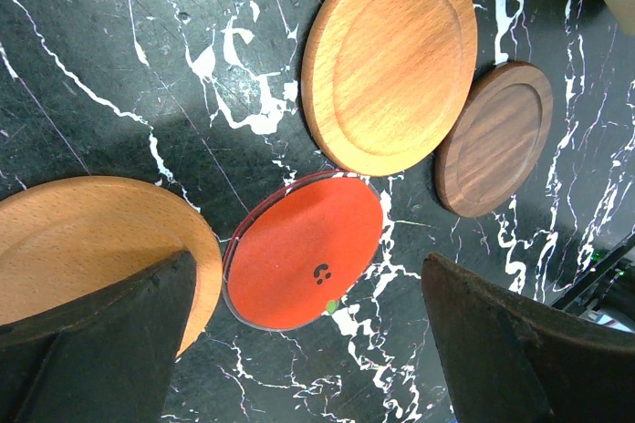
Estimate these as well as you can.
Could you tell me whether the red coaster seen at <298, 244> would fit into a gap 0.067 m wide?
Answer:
No
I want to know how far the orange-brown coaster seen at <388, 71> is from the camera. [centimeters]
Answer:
16.0 cm
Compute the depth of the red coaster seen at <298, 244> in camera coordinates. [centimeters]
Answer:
18.2 cm
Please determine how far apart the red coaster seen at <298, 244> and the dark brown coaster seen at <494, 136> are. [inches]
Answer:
4.9 in
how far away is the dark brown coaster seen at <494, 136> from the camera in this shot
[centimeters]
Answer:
21.5 cm
